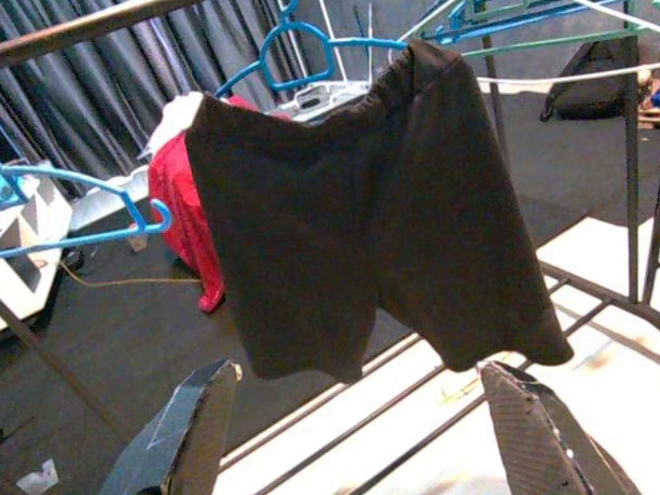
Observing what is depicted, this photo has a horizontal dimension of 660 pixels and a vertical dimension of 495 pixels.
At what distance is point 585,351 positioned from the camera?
34.13 inches

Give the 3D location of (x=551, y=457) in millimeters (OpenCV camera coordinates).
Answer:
(42, 40, 81)

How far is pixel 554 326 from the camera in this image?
0.50 m

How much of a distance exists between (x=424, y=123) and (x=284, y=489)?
29.80 inches

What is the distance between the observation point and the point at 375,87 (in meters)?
0.42

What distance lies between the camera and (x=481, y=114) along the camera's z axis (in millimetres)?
423

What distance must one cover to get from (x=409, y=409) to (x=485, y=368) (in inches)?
33.43

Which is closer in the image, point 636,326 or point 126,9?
point 126,9

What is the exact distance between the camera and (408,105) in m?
0.43

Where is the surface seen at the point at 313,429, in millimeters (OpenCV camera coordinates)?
(-36, 385, 918)

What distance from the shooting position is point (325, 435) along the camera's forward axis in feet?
2.96

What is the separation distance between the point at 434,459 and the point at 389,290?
459mm

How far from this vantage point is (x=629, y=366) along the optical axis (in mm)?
827

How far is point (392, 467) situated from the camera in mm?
820

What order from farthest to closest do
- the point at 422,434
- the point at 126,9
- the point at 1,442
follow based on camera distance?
the point at 1,442 > the point at 422,434 > the point at 126,9

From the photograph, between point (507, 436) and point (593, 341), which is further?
point (593, 341)

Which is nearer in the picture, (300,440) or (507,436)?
(507,436)

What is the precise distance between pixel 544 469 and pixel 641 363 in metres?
0.94

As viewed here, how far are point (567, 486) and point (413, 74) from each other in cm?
39.8

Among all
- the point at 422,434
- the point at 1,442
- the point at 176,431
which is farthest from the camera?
the point at 1,442

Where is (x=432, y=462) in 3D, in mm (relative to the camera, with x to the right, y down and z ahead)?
(192, 402, 808)

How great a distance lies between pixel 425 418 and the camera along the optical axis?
865mm
